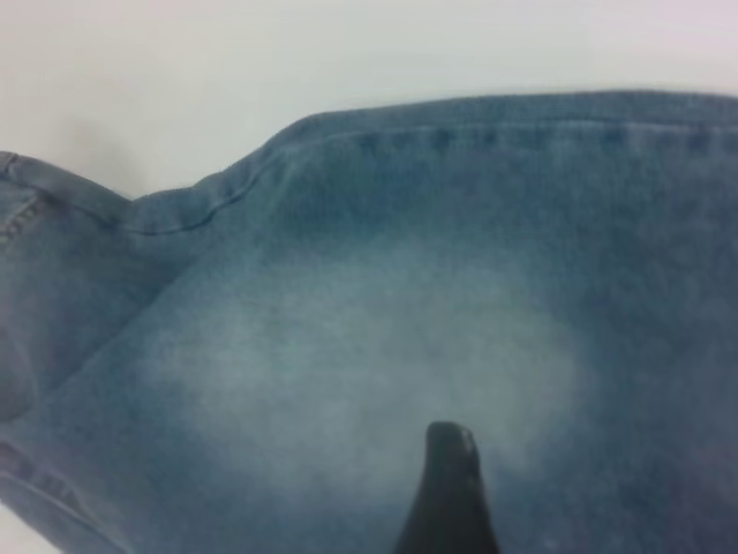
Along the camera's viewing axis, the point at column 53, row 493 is 35 cm out.
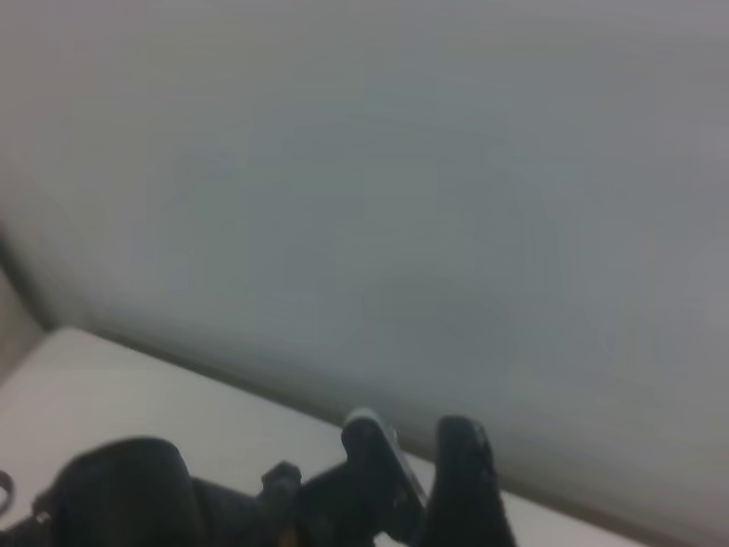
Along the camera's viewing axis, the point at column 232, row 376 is 105 cm out.
